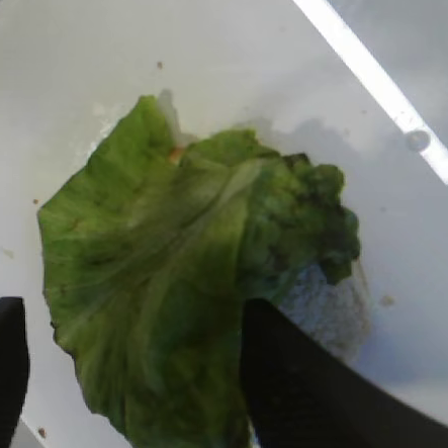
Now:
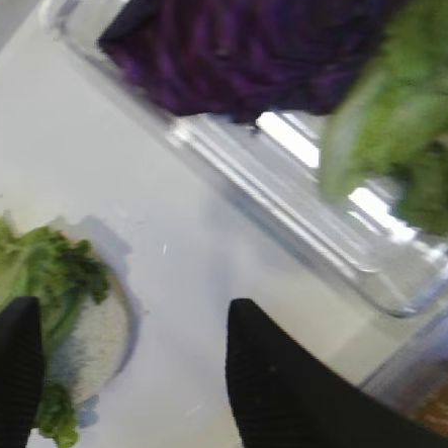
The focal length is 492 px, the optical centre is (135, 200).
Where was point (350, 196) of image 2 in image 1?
out of view
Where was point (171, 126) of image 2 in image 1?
out of view
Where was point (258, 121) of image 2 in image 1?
out of view
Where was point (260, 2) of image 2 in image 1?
out of view
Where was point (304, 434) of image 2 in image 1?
on the gripper
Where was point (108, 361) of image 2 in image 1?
hidden
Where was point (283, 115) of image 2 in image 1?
out of view
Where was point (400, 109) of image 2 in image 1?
out of view
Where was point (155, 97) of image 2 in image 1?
out of view
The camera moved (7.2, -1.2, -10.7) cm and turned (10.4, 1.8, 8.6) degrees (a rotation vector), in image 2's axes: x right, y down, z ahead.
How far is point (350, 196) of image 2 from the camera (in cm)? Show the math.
In image 1: out of view, so can't triangulate
Depth by eye ≈ 23.4 cm
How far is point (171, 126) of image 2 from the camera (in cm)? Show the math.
In image 1: out of view, so can't triangulate
Depth by eye ≈ 24.9 cm
